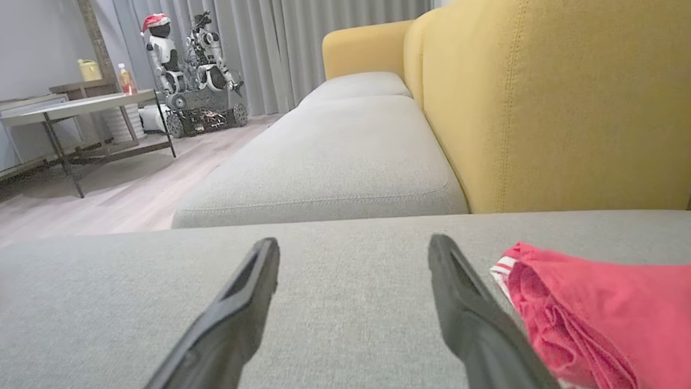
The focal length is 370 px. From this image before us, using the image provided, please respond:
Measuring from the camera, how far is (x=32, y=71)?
262.1 centimetres

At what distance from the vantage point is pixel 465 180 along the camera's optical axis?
0.70 meters

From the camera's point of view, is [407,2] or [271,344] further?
[407,2]

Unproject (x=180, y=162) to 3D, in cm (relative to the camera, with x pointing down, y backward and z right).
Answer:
(-19.9, -239.6, -105.4)

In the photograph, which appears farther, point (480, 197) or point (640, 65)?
point (480, 197)

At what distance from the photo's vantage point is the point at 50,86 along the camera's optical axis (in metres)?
2.75

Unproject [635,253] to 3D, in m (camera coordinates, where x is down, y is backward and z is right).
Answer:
(0.054, -0.330, 0.266)

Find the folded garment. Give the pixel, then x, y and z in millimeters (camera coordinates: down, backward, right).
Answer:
(680, 324), at (70, -189, 182)

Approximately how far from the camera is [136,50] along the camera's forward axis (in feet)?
12.01

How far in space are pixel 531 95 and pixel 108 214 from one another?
5.822 feet

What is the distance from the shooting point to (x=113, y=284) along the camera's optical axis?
0.38 m

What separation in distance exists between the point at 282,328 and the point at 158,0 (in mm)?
4197

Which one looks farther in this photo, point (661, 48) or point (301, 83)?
point (301, 83)

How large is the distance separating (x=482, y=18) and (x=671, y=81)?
274mm

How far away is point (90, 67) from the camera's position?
2.84 metres

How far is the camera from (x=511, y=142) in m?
0.54

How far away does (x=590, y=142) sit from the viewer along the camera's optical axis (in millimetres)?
512

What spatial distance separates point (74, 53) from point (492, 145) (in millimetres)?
3565
